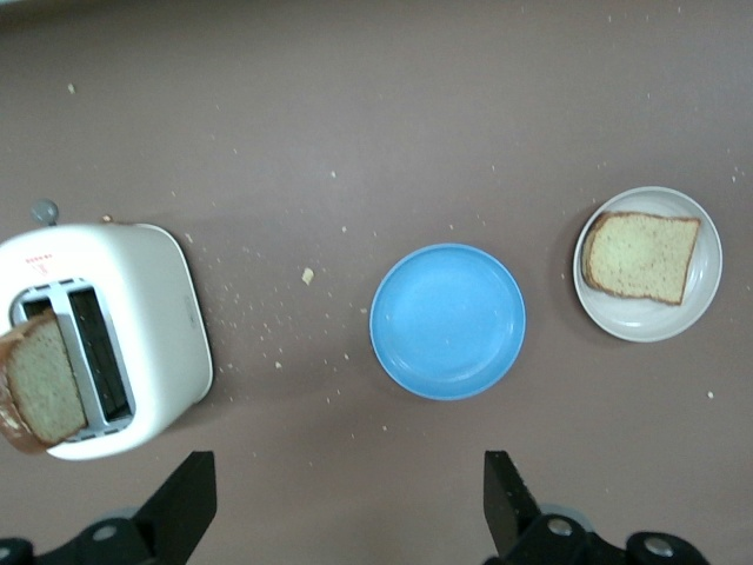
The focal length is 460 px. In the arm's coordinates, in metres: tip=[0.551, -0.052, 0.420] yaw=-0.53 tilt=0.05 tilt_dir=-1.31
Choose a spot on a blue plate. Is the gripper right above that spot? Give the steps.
Blue plate: at (448, 308)
Going straight down, the gripper lands at: (361, 295)
Offset right in the image ≈ 0.114 m
Offset up in the image ≈ -0.021 m
Image right, in the arm's axes = (cos(yaw), sin(yaw)) = (cos(-0.53), sin(-0.53)) = (0.863, -0.506)
Image up, in the arm's axes = (-sin(yaw), cos(yaw)) = (0.506, 0.863)
Move = offset right * image right + offset up * image up = 0.114 * (0.863, -0.506) + (-0.021) * (0.506, 0.863) = (0.088, -0.076) m
Target = tip + move = (0.551, -0.052) + (0.088, -0.076) = (0.639, -0.128) m
Distance to move = sqrt(0.088^2 + (-0.076)^2) = 0.116 m
Lined up (within 0.02 m)? 0.116 >= 0.02, so no
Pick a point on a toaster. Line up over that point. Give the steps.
Toaster: at (115, 285)
Going straight down, the gripper lands at: (361, 295)
Offset right in the image ≈ -0.224 m
Offset up in the image ≈ 0.039 m
Image right, in the arm's axes = (cos(yaw), sin(yaw)) = (cos(-0.53), sin(-0.53)) = (0.863, -0.506)
Image up, in the arm's axes = (-sin(yaw), cos(yaw)) = (0.506, 0.863)
Move = offset right * image right + offset up * image up = -0.224 * (0.863, -0.506) + 0.039 * (0.506, 0.863) = (-0.174, 0.147) m
Target = tip + move = (0.551, -0.052) + (-0.174, 0.147) = (0.377, 0.095) m
Distance to move = sqrt((-0.174)^2 + 0.147^2) = 0.228 m
Already lined up (within 0.02 m)? 0.228 >= 0.02, so no
